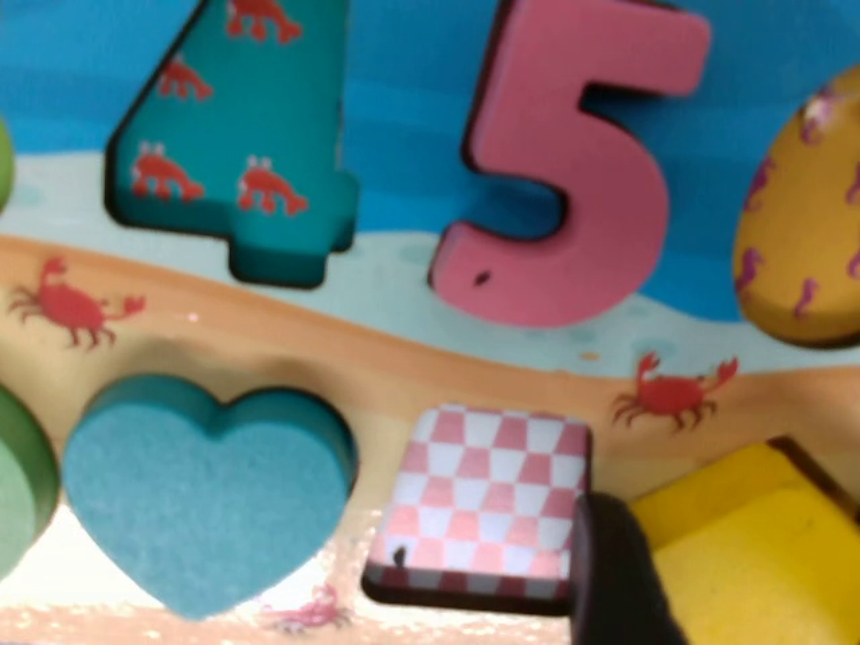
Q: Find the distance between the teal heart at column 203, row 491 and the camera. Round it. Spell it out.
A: Eleven centimetres.
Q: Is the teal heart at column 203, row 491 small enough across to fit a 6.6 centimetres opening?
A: Yep.
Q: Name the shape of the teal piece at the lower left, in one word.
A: Heart
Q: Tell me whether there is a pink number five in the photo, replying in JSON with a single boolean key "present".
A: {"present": true}
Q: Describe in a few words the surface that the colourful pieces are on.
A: A beach-themed puzzle board
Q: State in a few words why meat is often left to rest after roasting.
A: So it keeps its juices
